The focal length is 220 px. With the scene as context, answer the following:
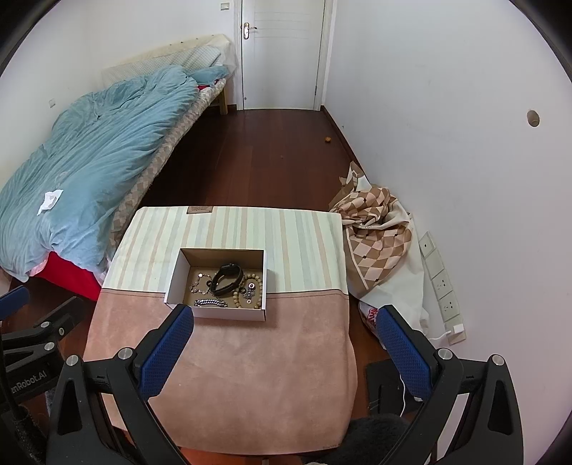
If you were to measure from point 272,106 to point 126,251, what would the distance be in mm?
2313

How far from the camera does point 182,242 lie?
1.657 feet

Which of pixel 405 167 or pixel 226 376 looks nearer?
pixel 226 376

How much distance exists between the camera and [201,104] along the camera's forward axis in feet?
3.897

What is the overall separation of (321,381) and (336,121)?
2.084m

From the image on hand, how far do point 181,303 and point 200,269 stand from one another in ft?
0.294

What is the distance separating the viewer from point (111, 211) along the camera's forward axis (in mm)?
495

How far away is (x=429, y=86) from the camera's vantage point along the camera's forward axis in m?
0.563

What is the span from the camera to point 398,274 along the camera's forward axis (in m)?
0.788

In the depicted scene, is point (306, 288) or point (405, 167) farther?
point (405, 167)

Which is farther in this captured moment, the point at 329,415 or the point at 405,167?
the point at 405,167

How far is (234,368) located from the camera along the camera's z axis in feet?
1.142

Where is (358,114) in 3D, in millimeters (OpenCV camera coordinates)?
(526, -917, 1311)

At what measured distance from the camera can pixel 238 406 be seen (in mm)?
305

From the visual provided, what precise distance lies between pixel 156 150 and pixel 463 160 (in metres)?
1.149

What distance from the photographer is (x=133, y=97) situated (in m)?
1.155

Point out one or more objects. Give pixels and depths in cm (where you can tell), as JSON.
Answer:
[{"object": "white door", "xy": [282, 53], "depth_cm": 161.8}, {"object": "teal duvet", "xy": [89, 142]}, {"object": "small table", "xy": [232, 364], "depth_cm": 35.2}, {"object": "wooden bead bracelet", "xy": [257, 286]}, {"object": "silver chain bracelet", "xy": [211, 302]}, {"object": "open white cardboard box", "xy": [174, 277], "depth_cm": 38.3}]

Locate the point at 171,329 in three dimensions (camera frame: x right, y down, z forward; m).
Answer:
(-0.051, 0.039, 0.084)
